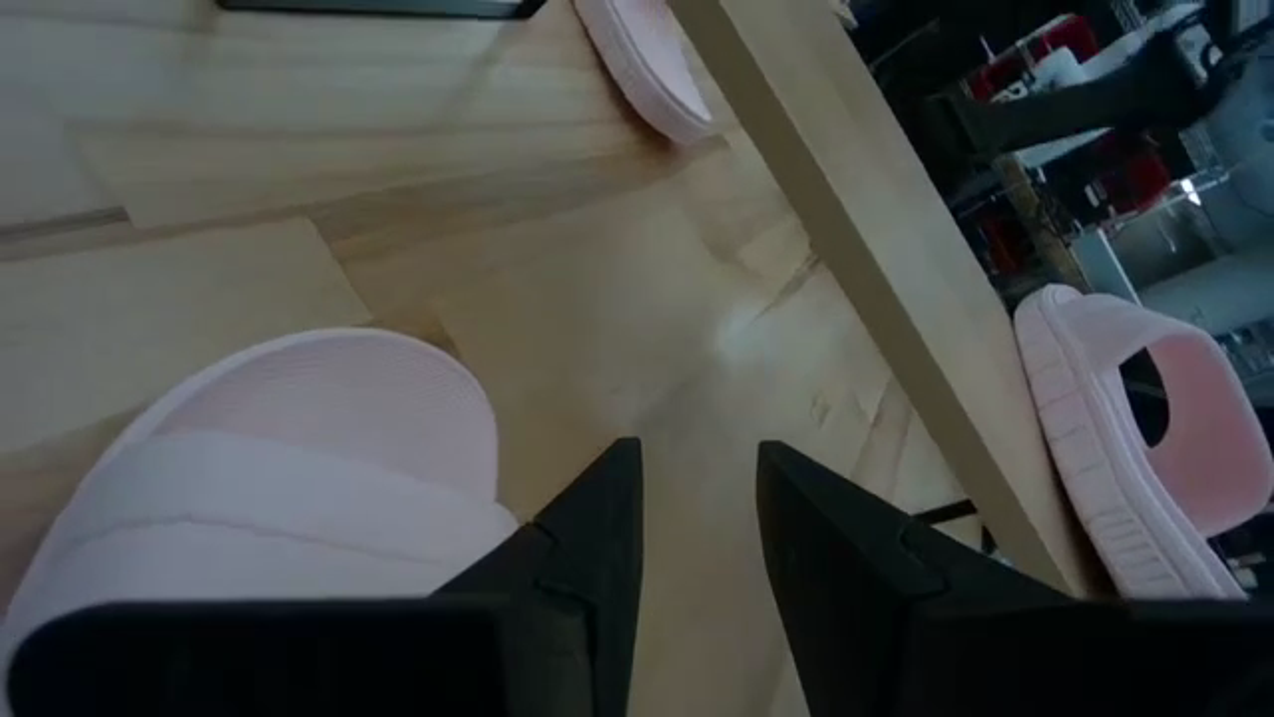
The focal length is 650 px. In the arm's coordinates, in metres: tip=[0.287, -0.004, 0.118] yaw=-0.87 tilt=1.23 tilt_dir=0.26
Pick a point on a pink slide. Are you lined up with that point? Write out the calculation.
Pink slide: at (1161, 496)
Going straight down, the gripper lands at: (326, 622)
Gap right in the image ≈ 0.177 m
Gap up in the image ≈ 0.043 m
Image right, in the arm's axes = (cos(yaw), sin(yaw)) = (cos(-0.87), sin(-0.87)) = (0.645, -0.764)
Image up, in the arm's axes = (-sin(yaw), cos(yaw)) = (0.764, 0.645)
Move = gap right * image right + gap up * image up = 0.177 * (0.645, -0.764) + 0.043 * (0.764, 0.645) = (0.147, -0.107) m
Target = tip + move = (0.287, -0.004) + (0.147, -0.107) = (0.434, -0.111) m
Distance to move = sqrt(0.147^2 + (-0.107)^2) = 0.182 m
Lined up (within 0.02 m)? 0.182 >= 0.02, so no
